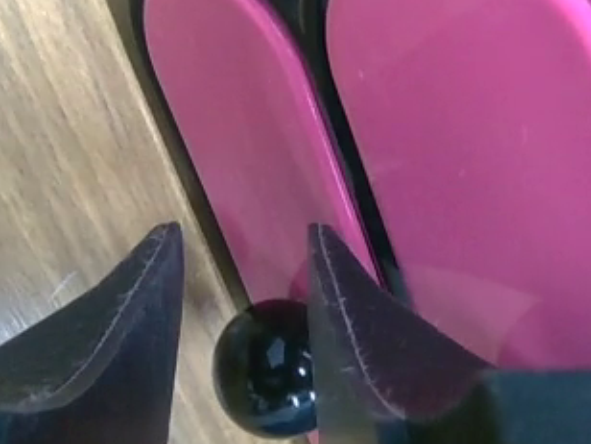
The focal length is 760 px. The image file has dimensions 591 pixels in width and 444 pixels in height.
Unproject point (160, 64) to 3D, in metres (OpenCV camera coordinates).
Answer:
(-0.029, -0.034, 0.157)

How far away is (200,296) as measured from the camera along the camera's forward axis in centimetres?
19.9

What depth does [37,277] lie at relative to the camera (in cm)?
16.8

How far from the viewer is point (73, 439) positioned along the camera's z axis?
0.231ft

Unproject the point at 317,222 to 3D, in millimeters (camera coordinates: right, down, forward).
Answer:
(4, 0, 147)

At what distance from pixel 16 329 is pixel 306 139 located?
0.081 m

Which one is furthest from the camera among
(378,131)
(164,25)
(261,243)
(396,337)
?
(261,243)

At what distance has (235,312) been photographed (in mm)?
207

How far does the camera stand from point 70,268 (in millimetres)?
173

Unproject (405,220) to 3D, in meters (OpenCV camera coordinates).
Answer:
(0.018, -0.001, 0.126)

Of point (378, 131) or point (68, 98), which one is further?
point (68, 98)

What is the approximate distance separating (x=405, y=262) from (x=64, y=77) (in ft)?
0.283

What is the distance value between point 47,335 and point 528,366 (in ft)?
0.247

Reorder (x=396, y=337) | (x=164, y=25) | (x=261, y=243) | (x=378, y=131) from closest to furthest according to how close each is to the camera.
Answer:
1. (x=396, y=337)
2. (x=378, y=131)
3. (x=164, y=25)
4. (x=261, y=243)

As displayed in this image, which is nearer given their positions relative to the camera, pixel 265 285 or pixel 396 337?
pixel 396 337

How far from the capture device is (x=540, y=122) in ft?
0.309

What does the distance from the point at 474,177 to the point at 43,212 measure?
10.0 centimetres

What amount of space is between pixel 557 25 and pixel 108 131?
0.116m

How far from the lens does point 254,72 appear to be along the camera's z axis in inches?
5.25

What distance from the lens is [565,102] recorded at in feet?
0.295

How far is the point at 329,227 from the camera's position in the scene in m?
0.142

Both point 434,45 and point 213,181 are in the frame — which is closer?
point 434,45

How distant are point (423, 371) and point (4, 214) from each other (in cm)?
11.2
